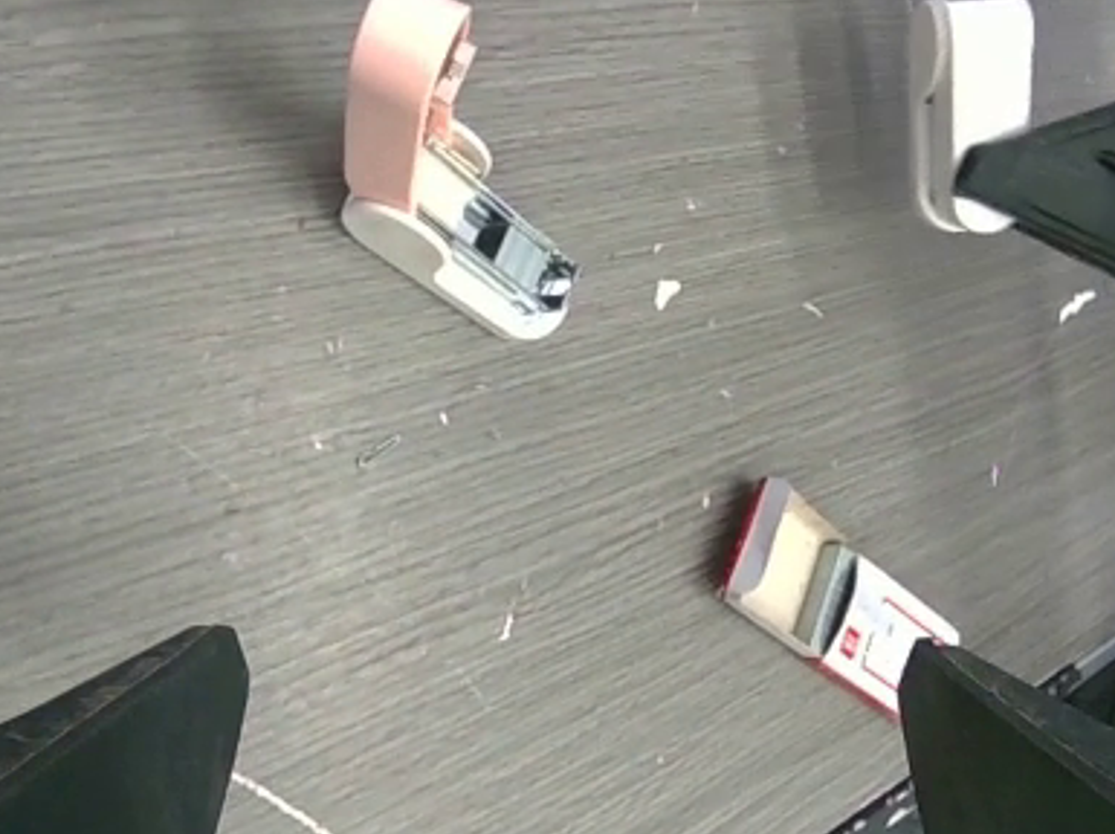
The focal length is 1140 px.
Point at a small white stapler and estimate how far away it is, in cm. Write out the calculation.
Position in the image: (974, 44)
Endpoints: (913, 114), (1029, 114)
Size in pixels = 1029 - 913 = 116 px
Real size ~ 3.5 cm
Depth = focal length * real size / size in pixels = 1140 * 3.5 / 116 = 34.4 cm
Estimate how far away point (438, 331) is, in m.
0.279
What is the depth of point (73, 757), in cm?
10.0
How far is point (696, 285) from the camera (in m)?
0.332
